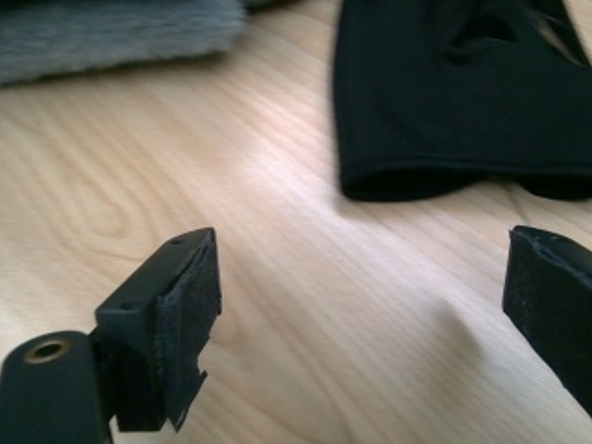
Q1. Looking from the camera, how much further away is the spot at pixel (226, 63) than the black glove seen at (463, 91)?
A1. About 2.9 centimetres further away.

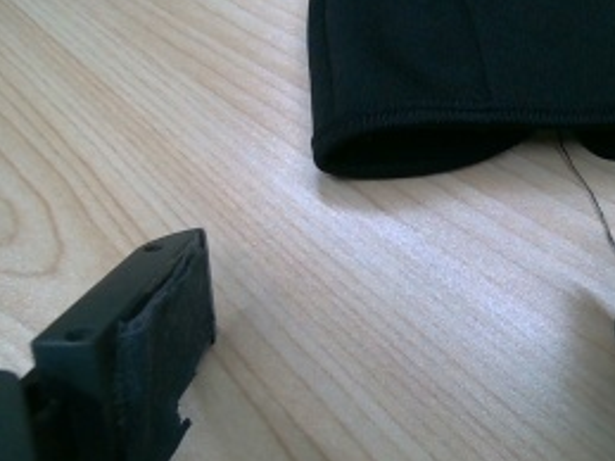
Q2. Looking from the camera, how much further away is the spot at pixel (198, 193) than the spot at pixel (193, 459)?
A2. About 2.7 centimetres further away.

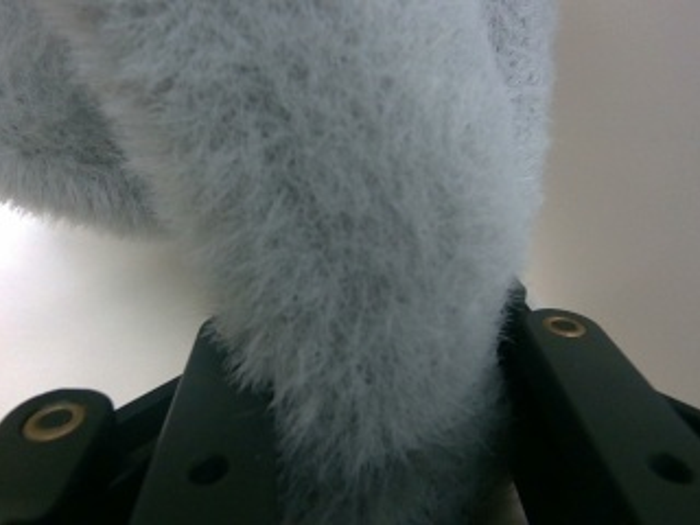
Q3. Looking from the camera, how much further away is the spot at pixel (44, 307) than the spot at pixel (18, 488)?
A3. About 9.4 centimetres further away.

